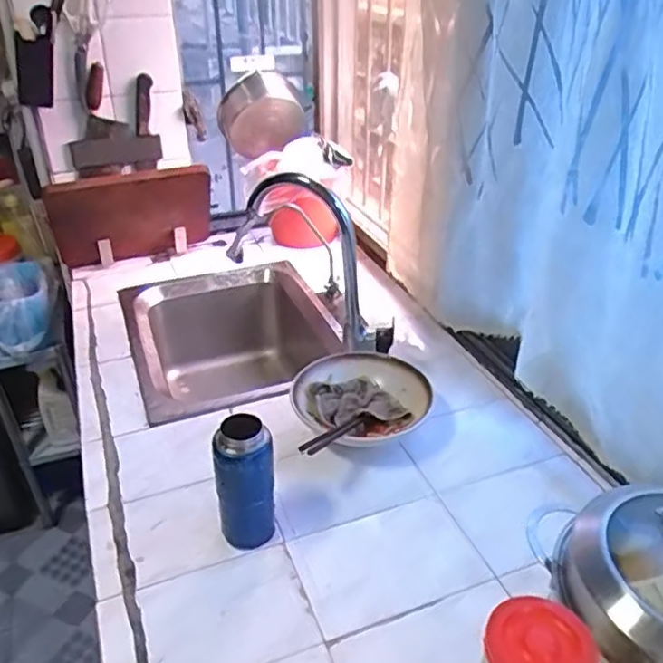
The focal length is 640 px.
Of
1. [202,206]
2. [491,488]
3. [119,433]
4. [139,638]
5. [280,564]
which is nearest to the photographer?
[139,638]

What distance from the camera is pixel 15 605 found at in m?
1.467

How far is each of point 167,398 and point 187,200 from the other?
0.533m

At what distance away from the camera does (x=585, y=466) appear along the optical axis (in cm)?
90.9

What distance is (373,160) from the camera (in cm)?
152.1

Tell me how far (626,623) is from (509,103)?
0.651 m

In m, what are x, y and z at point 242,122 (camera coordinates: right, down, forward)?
(-0.205, -0.479, 1.459)

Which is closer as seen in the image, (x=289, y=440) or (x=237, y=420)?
(x=237, y=420)

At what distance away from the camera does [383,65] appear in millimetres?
1365

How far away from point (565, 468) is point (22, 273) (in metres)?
1.247

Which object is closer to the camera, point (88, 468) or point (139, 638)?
point (139, 638)

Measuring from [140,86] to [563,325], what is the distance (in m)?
1.014

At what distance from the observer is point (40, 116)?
118.1cm

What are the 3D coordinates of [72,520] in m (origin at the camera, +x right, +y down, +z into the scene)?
(-0.673, 0.490, 1.647)

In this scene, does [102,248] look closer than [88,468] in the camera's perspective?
No

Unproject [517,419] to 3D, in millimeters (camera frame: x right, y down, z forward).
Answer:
(294, 139, 1003)

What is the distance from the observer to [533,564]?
765 mm

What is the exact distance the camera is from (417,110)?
1.084 meters

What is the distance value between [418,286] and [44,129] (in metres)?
0.779

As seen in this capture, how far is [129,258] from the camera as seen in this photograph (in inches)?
56.82

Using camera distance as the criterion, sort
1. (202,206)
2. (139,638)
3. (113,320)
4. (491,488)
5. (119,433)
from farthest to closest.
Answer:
(202,206) > (113,320) > (119,433) > (491,488) > (139,638)

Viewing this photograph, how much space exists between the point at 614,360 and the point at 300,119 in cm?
103.1

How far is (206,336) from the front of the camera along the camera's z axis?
1404 millimetres
